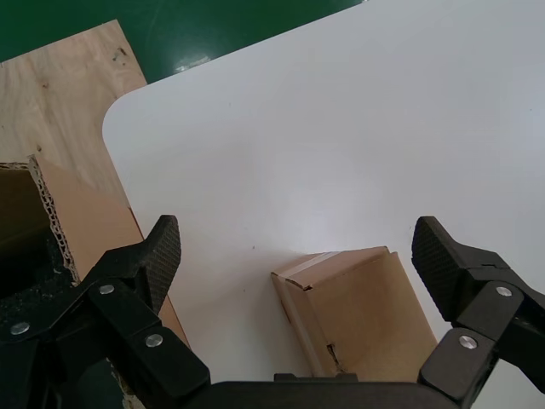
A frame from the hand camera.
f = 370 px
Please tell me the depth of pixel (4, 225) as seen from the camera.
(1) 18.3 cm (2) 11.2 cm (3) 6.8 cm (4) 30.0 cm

(4) 30.0 cm

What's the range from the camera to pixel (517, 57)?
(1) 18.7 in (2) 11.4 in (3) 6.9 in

(1) 18.7 in

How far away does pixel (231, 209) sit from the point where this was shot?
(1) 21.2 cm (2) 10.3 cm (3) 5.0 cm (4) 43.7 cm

(4) 43.7 cm

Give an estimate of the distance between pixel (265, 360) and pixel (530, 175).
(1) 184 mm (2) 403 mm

(2) 403 mm

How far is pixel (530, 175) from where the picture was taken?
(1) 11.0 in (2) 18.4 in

(2) 18.4 in

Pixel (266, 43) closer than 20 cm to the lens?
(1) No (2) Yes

(1) No

